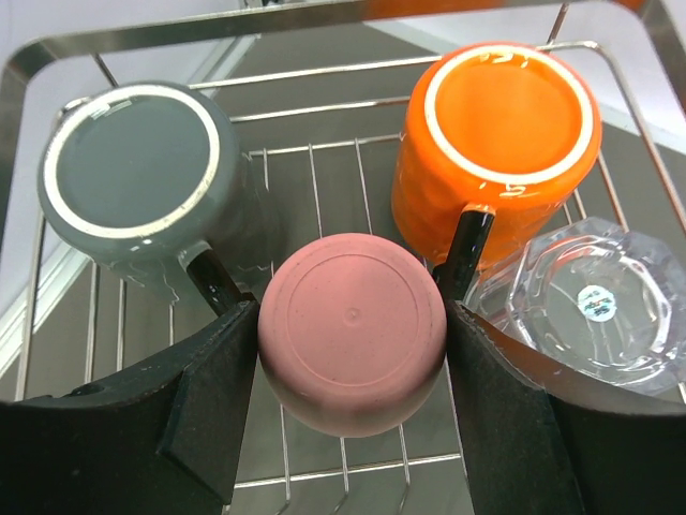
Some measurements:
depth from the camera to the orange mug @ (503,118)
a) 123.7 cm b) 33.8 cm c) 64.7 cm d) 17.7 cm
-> d
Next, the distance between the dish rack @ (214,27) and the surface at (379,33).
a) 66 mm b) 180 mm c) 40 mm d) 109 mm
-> b
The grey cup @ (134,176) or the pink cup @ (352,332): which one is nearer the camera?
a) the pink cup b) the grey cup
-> a
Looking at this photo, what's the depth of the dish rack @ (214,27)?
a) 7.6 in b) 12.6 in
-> a
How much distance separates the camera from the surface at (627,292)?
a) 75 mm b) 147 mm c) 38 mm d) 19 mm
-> b
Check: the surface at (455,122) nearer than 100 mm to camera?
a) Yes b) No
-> b
